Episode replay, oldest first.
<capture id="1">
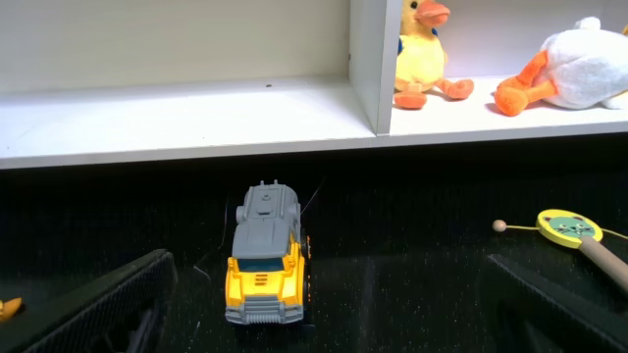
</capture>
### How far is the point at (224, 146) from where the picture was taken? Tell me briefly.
Maybe 0.294 metres.

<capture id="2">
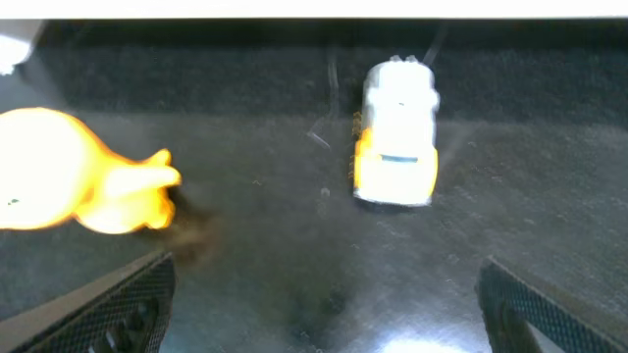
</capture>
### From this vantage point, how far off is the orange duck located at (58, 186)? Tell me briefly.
About 0.172 metres.

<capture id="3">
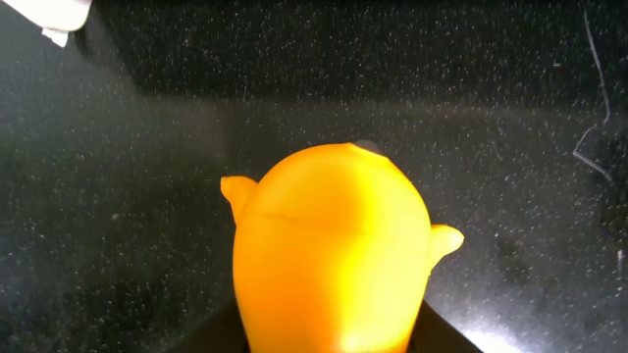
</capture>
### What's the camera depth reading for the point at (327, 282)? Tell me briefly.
Depth: 0.061 metres.

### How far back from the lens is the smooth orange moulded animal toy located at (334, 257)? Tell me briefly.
About 0.062 metres.

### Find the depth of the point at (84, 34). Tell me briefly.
0.261 metres or so.

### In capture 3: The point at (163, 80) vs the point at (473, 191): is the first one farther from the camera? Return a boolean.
True

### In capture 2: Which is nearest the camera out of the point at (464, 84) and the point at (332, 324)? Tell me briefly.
Should be the point at (332, 324).

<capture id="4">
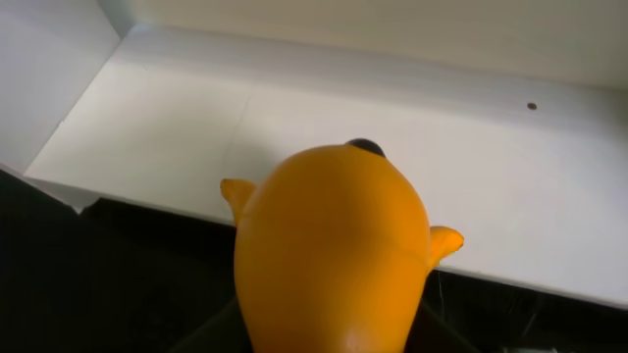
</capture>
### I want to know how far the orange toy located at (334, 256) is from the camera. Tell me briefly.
About 0.063 metres from the camera.

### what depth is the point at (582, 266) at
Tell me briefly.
That's 0.212 metres.

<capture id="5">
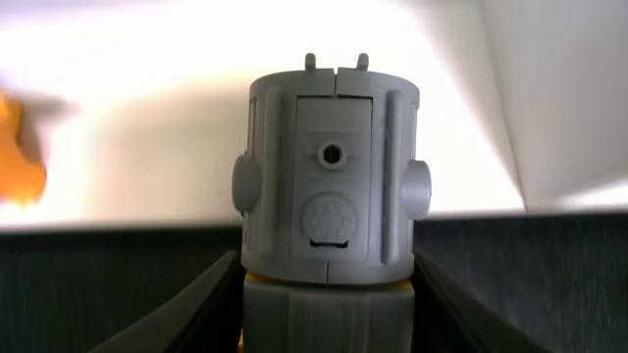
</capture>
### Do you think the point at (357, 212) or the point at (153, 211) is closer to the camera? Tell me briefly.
The closer one is the point at (357, 212).

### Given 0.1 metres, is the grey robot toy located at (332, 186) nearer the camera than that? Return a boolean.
True

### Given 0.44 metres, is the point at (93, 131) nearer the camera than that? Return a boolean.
True

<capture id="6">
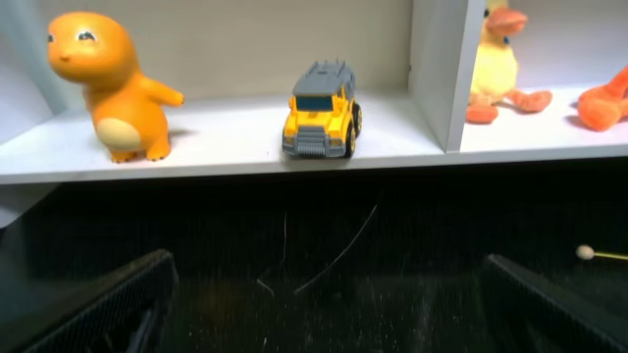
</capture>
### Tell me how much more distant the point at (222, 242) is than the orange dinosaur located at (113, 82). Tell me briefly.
0.075 metres, approximately.

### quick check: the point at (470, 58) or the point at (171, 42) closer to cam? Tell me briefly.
The point at (470, 58) is in front.

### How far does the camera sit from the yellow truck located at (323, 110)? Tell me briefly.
Depth: 0.269 metres.

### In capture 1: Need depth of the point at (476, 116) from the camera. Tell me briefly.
I'd say 0.326 metres.

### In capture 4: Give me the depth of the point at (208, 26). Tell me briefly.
Roughly 0.329 metres from the viewpoint.

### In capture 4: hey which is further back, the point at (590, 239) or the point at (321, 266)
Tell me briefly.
The point at (590, 239) is the more distant one.

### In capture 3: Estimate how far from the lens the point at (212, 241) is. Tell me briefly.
Depth: 0.202 metres.

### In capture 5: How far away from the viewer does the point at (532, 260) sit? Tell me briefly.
0.164 metres.

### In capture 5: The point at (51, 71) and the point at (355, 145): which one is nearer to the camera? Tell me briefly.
The point at (355, 145).

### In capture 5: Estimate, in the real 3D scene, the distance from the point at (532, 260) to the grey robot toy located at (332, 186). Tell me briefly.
Close to 0.152 metres.

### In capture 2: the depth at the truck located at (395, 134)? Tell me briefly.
0.230 metres from the camera.

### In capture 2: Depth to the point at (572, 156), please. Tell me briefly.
The point at (572, 156) sits about 0.283 metres away.

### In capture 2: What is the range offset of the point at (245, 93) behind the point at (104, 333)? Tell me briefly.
The gap is 0.269 metres.

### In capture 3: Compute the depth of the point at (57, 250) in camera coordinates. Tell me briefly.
That's 0.214 metres.

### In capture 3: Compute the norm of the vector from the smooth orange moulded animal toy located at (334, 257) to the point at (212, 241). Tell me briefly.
That's roughly 0.157 metres.

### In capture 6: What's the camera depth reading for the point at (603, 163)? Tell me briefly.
Depth: 0.421 metres.

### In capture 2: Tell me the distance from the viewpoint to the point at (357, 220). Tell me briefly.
The depth is 0.275 metres.

